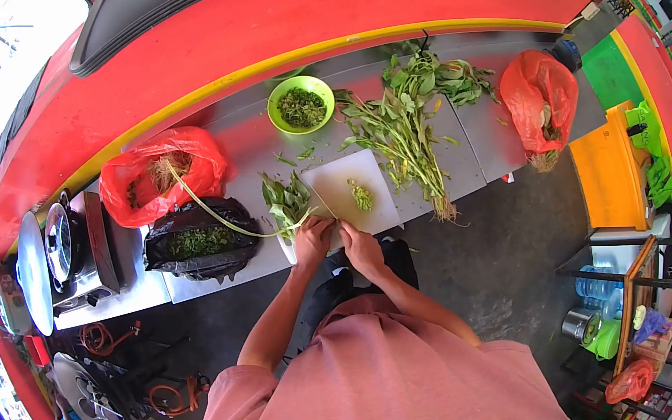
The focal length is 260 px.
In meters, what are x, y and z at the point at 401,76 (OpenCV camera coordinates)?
(0.187, -0.381, 0.664)

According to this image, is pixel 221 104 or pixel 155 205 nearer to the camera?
pixel 155 205

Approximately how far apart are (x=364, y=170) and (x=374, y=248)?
0.213 m

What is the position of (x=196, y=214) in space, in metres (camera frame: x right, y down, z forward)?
(-0.341, 0.014, 0.578)

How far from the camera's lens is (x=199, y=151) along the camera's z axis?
1.951ft

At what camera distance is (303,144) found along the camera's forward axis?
2.235ft

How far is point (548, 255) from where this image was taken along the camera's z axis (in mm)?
1541

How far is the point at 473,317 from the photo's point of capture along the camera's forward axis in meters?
1.474

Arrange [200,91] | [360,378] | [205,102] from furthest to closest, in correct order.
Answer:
[205,102], [200,91], [360,378]

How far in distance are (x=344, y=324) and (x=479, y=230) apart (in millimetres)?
1418

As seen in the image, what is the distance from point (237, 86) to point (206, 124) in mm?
153

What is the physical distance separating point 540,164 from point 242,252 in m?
0.902

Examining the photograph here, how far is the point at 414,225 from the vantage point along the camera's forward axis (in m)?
1.436

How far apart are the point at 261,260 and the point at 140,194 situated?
17.83 inches

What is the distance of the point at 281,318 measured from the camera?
1.464 feet

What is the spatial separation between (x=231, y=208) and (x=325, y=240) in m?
0.244

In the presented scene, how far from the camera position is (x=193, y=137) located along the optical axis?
0.623 meters

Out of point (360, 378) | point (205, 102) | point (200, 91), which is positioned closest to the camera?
point (360, 378)

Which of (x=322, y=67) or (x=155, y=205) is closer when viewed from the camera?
(x=155, y=205)

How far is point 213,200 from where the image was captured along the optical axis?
2.015ft

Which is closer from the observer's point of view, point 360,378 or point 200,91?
point 360,378

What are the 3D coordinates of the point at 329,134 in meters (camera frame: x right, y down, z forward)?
(-0.017, -0.202, 0.681)

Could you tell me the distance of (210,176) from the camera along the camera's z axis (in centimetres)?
62.7
